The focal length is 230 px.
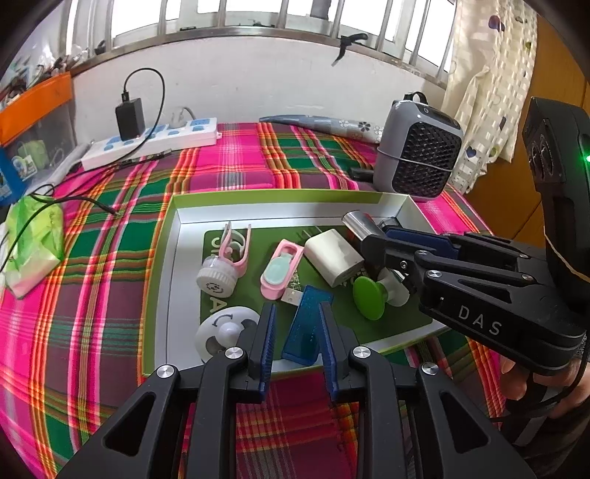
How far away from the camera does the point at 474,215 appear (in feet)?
1.01

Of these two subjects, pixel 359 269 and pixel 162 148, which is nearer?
pixel 359 269

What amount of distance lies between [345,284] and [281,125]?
35.8 centimetres

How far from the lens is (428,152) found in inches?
8.58

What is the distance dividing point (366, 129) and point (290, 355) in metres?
0.41

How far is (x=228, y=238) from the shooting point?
0.558 ft

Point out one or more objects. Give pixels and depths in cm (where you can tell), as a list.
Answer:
- green packet (33, 240)
- white charger (334, 256): 17.1 cm
- white power strip (151, 142): 27.2 cm
- white disc (225, 332): 12.0 cm
- green-capped knob (369, 297): 15.1 cm
- green-and-silver tray (170, 265): 16.0 cm

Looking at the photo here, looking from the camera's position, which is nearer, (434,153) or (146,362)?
(146,362)

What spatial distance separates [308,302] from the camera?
5.86 inches

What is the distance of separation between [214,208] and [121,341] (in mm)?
137

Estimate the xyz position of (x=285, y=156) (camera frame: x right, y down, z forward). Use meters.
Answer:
(-0.013, -0.138, 0.312)

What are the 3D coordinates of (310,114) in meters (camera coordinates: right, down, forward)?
(0.044, -0.363, 0.526)

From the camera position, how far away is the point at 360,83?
0.48 metres

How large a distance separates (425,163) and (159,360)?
0.32 metres

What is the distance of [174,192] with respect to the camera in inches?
8.89

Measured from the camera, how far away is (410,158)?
22.4cm

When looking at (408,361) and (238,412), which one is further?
(408,361)

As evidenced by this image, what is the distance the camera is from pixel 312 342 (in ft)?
0.42
